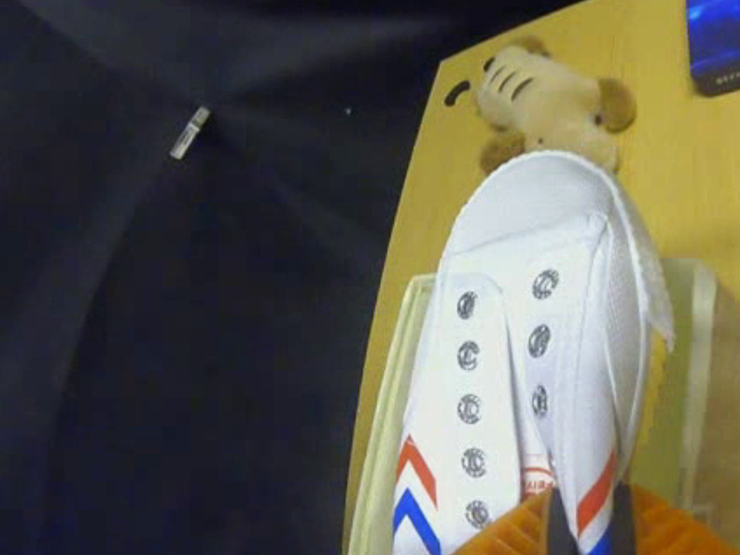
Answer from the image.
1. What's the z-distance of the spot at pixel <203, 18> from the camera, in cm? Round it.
89 centimetres
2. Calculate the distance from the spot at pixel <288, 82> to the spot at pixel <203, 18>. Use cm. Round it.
22 centimetres
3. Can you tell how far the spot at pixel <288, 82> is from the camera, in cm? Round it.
97 centimetres
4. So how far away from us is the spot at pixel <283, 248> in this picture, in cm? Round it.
100 centimetres
